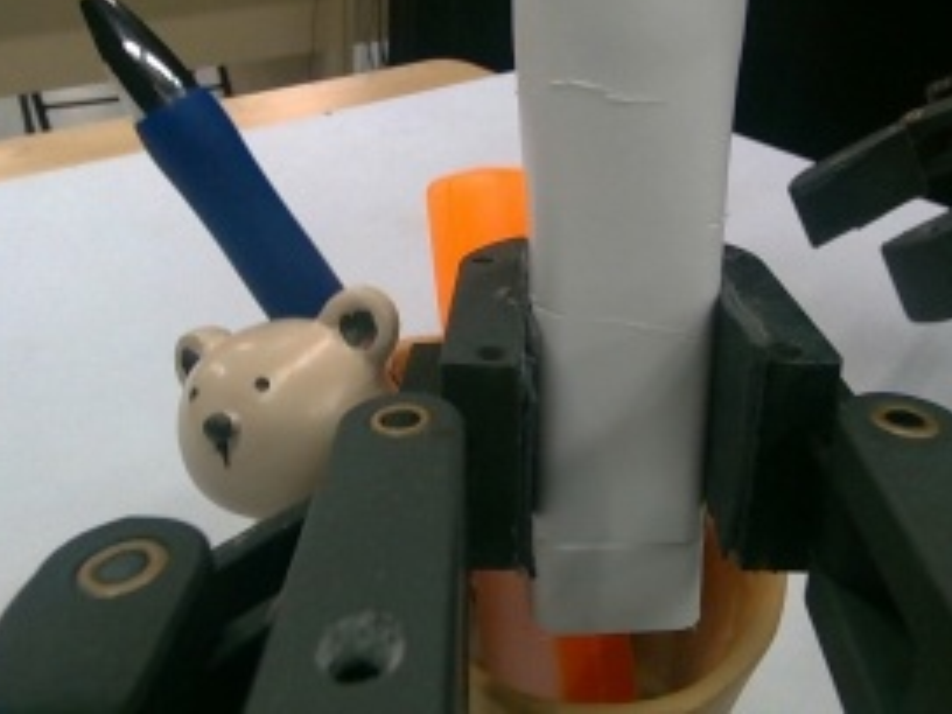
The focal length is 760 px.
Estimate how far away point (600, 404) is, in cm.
8.6
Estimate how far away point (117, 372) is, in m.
0.238
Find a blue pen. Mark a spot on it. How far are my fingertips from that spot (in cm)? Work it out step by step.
Where the fingertips would meet: pixel (592, 307), depth ≈ 11.2 cm
Blue pen: pixel (187, 131), depth ≈ 10.1 cm
Ahead = object depth - fingertip depth = 10.1 - 11.2 = -1.1 cm
Right of the fingertips ≈ -5.5 cm
Down from the fingertips ≈ -2.4 cm
Distance = sqrt(ahead^2 + right^2 + down^2) = sqrt((-1.1)^2 + (-5.5)^2 + (-2.4)^2) = 6.1 cm
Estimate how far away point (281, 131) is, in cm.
42.0
